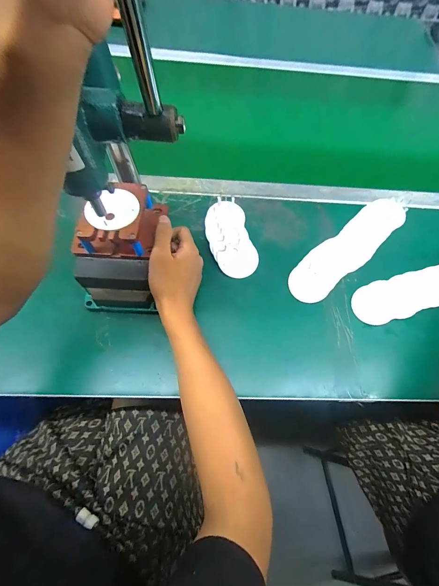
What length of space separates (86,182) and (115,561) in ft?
1.501

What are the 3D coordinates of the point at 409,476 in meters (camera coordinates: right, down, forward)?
(0.335, 0.323, 0.453)

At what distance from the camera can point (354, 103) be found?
0.667 m

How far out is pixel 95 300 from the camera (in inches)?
16.12

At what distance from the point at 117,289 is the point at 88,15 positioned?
288 mm

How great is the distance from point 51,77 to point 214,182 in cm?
39.4

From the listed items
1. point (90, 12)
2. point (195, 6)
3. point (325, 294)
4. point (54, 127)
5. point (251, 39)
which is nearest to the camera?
point (90, 12)

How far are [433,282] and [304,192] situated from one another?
0.266m

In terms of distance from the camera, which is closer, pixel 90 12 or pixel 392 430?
pixel 90 12

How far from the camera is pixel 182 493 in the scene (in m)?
0.413

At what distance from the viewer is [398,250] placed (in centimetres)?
46.2

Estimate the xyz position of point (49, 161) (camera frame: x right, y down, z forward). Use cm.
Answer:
(-11.0, -8.4, 20.6)

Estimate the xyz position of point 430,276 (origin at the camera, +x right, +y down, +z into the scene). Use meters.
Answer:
(0.342, -0.026, 0.437)

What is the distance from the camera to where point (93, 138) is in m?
0.264

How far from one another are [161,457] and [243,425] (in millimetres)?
181

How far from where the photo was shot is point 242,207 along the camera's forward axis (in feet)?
1.672

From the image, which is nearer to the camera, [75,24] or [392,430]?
[75,24]

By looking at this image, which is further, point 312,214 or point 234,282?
point 312,214

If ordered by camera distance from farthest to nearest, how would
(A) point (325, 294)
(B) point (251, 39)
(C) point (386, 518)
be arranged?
(B) point (251, 39)
(C) point (386, 518)
(A) point (325, 294)

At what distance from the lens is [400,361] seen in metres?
0.382

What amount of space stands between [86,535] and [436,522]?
20.67 inches

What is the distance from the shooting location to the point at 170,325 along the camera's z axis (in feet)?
1.199

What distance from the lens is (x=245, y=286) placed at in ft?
1.471
